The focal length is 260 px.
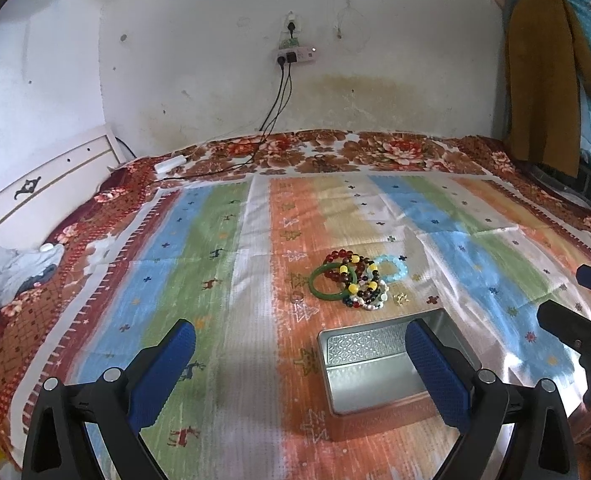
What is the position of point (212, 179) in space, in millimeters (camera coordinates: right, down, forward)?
(-284, -210, 841)

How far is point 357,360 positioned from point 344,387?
0.036m

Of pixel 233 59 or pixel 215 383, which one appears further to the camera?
pixel 233 59

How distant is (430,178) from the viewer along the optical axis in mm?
798

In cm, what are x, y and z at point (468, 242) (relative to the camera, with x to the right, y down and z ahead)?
(35.9, 0.2, 44.8)

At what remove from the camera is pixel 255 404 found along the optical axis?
0.220 m

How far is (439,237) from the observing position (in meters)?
0.462

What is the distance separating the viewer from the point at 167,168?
0.958 m

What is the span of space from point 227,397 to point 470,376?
0.242m

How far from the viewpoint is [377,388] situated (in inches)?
9.01

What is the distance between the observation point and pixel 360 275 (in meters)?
0.399

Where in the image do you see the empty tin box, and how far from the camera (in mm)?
(374, 365), 255 mm

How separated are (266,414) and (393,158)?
985 millimetres

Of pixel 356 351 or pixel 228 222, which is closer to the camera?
pixel 356 351

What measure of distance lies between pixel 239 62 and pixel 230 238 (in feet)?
2.835

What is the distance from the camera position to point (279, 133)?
1080 millimetres

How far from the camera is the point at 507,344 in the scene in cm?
23.9

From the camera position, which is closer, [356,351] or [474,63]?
[356,351]
